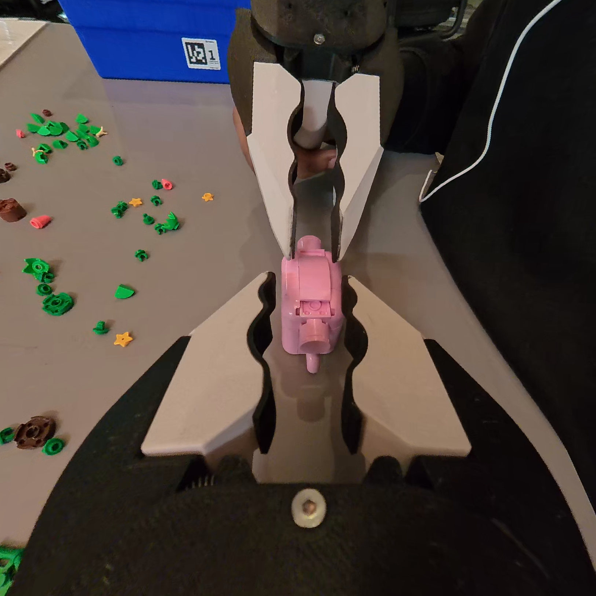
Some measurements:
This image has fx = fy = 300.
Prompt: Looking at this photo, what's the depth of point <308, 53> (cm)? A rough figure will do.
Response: 16 cm

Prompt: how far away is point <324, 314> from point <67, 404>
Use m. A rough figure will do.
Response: 0.15 m

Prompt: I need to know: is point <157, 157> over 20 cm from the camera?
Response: Yes

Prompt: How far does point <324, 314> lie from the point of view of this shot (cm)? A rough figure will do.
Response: 15 cm

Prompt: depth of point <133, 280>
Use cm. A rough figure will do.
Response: 22 cm

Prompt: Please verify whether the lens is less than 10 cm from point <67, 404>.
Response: No

